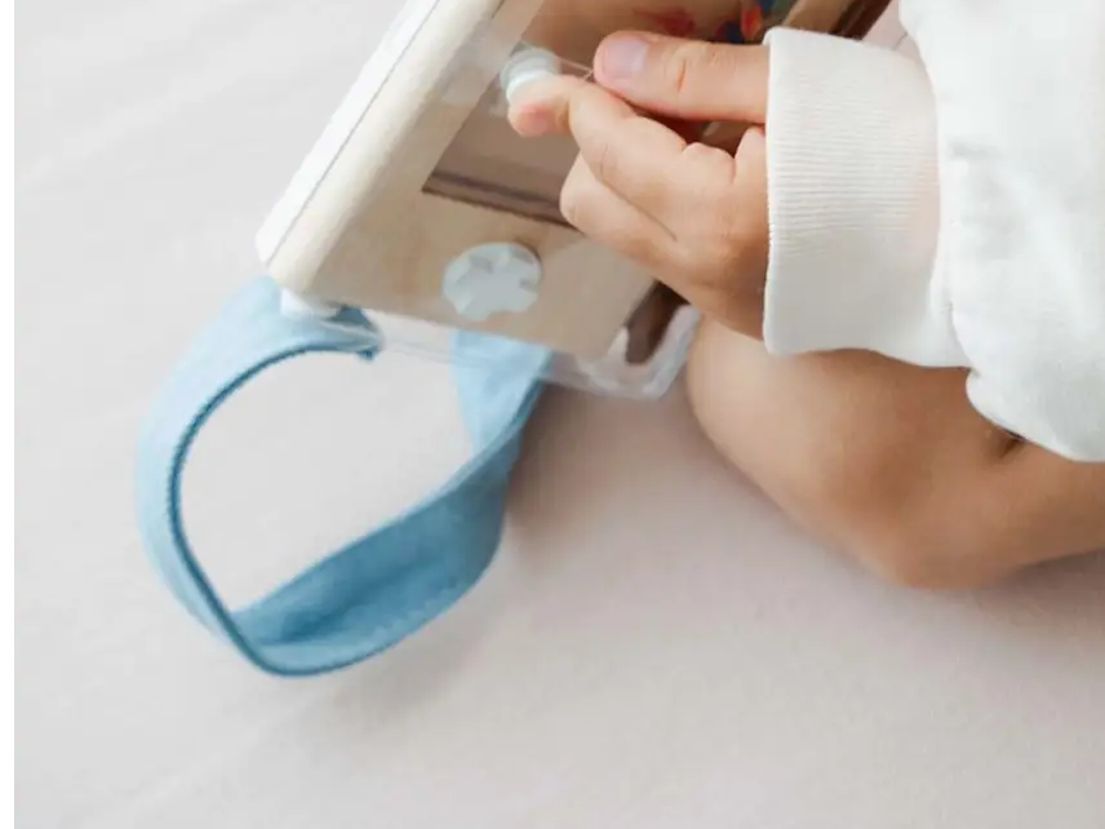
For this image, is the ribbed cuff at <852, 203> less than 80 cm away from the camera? Yep.
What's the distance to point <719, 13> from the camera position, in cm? Approximately 39.5 cm.
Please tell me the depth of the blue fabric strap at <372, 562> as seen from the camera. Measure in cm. Roughly 44.1 cm.
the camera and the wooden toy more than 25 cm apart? Yep.
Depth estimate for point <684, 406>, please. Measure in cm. Roughly 46.3 cm.
